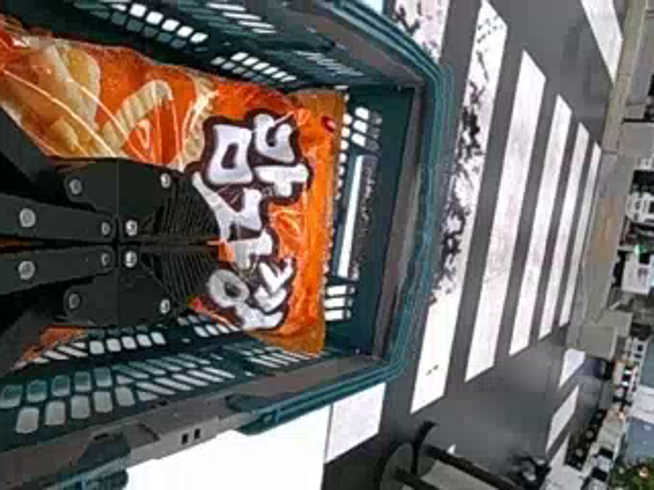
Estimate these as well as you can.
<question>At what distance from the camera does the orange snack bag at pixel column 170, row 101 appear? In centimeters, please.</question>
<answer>The orange snack bag at pixel column 170, row 101 sits about 24.5 cm away.</answer>
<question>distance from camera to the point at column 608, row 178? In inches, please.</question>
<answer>Depth: 224.7 in.</answer>
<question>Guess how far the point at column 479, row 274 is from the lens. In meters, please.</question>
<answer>2.810 m, roughly.</answer>
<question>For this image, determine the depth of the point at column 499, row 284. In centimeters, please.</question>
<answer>Close to 318.5 cm.</answer>
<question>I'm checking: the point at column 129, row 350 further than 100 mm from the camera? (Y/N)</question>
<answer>Y</answer>
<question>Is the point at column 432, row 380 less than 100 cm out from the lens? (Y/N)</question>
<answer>N</answer>
